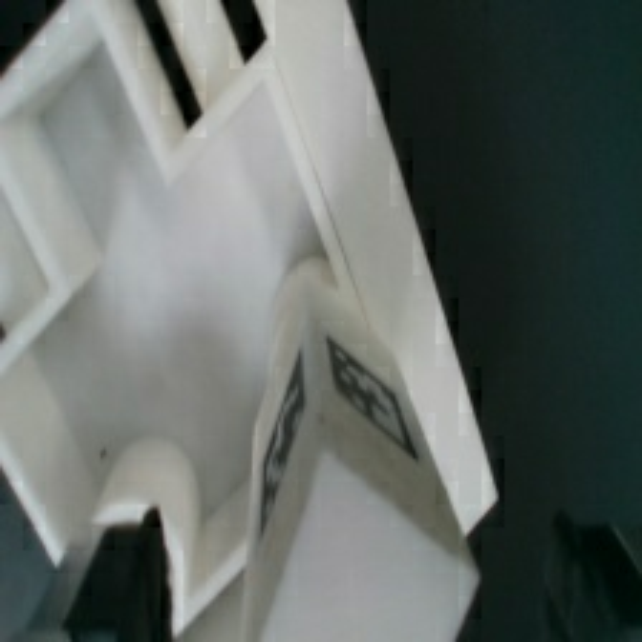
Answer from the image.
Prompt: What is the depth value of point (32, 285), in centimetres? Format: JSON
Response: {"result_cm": 14.1}

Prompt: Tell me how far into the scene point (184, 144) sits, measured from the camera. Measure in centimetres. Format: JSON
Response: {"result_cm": 12.3}

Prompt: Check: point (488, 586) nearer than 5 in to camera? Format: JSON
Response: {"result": false}

